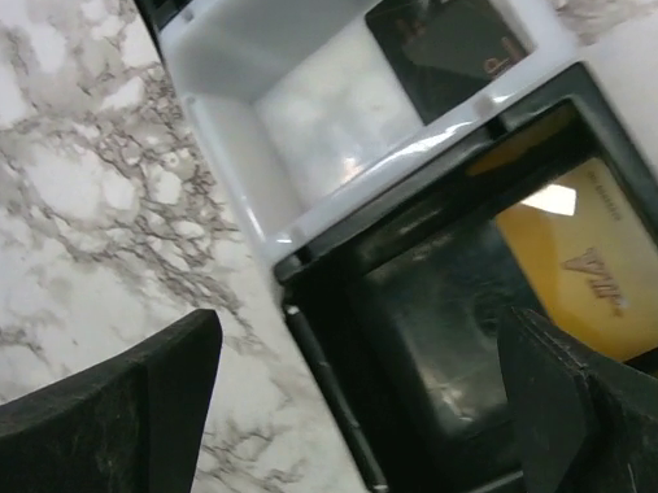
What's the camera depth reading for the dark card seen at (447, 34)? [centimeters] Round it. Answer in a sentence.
I'd say 27 cm.
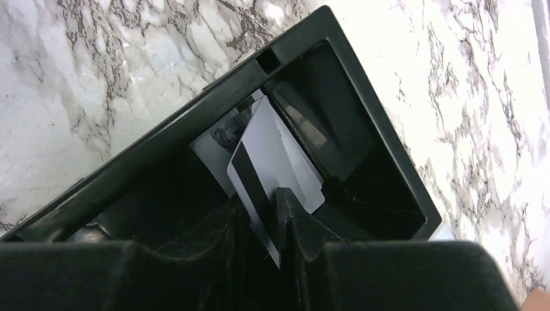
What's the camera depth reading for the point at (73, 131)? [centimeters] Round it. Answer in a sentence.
I'd say 14 cm.
